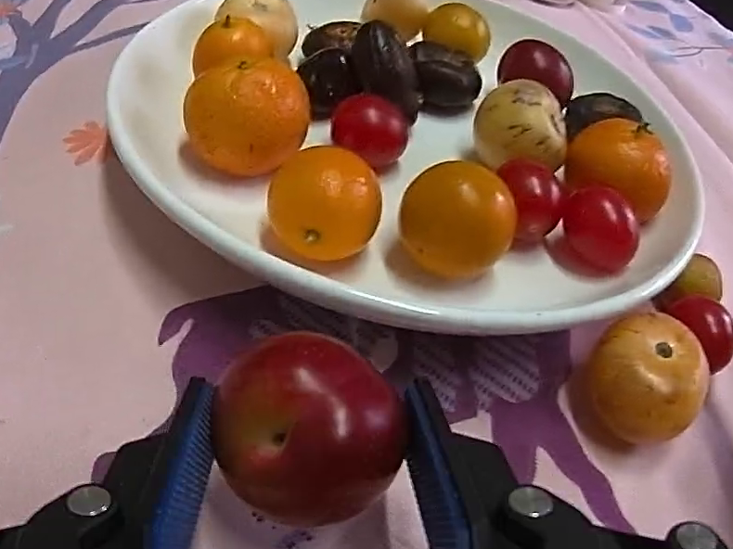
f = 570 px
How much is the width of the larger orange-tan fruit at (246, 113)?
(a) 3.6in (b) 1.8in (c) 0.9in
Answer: b
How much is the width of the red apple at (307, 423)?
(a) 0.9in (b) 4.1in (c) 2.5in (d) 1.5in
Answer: d
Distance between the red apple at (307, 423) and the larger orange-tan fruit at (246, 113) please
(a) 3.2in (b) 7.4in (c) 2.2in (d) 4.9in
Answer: d
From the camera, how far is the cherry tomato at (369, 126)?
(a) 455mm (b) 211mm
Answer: b
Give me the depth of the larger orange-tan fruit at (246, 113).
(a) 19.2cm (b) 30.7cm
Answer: a
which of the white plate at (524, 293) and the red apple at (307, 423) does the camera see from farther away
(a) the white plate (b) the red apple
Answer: a
